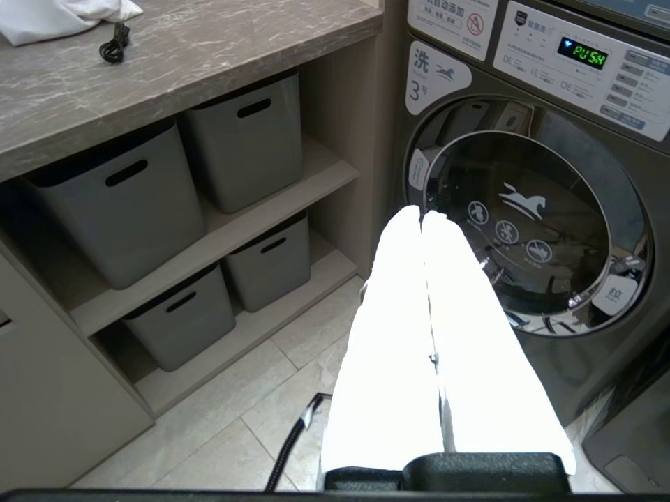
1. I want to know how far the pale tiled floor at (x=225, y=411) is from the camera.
Close to 127.8 cm.
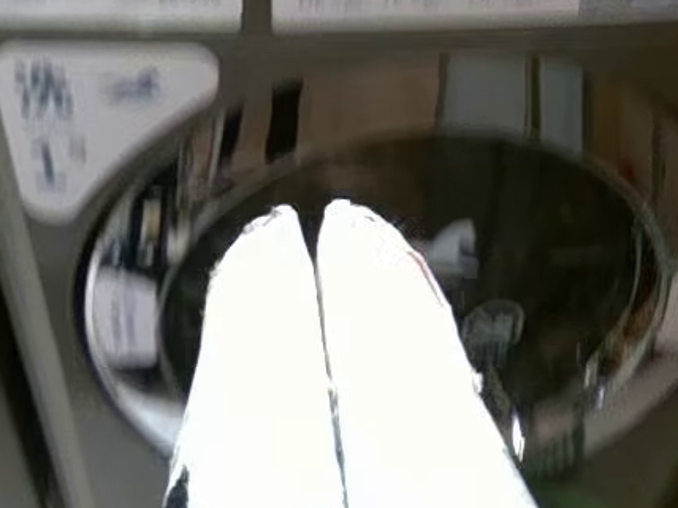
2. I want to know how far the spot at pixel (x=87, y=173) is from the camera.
Close to 71.1 cm.
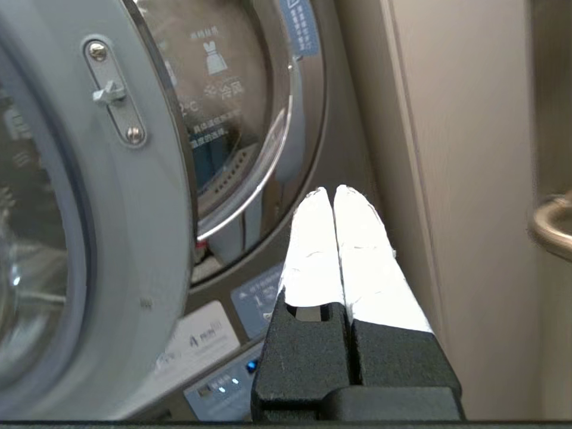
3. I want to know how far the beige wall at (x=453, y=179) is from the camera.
Close to 66.5 cm.
